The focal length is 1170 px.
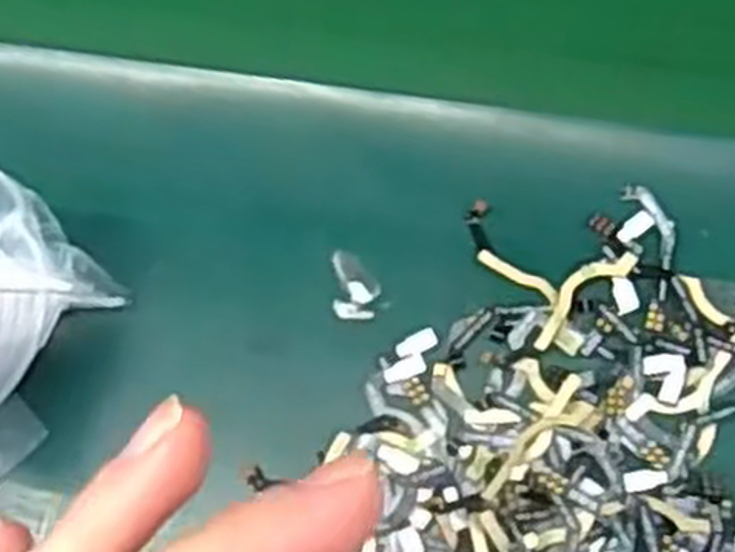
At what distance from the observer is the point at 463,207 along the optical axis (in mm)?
329

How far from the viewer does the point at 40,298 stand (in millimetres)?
299

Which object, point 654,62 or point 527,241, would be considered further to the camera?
point 654,62

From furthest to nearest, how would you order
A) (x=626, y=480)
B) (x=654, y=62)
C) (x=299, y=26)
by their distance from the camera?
(x=299, y=26) → (x=654, y=62) → (x=626, y=480)

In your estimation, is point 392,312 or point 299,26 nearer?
point 392,312

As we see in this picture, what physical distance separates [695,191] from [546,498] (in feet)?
0.314

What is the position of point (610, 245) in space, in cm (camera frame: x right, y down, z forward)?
(6.7, -0.8, 31.9)

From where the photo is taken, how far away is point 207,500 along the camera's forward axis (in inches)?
12.45

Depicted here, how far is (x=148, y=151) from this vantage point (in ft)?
1.144

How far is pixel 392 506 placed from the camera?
0.304 meters

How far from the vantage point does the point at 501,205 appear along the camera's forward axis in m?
0.327

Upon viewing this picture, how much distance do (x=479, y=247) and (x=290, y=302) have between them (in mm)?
55

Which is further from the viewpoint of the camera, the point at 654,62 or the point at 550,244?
the point at 654,62

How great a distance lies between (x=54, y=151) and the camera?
353 mm

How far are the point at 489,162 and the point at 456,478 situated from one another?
8.9cm

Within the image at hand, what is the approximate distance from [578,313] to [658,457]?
0.142 feet

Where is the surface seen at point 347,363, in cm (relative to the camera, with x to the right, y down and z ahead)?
(-0.5, 2.4, 32.3)

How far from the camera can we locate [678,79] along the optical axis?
1.255 ft

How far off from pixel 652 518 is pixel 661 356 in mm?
42

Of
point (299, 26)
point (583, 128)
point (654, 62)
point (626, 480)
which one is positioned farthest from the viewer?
point (299, 26)

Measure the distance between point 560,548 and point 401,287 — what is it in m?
0.083

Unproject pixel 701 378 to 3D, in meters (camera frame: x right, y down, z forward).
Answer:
(0.089, 0.027, 0.306)

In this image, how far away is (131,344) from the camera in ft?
1.097
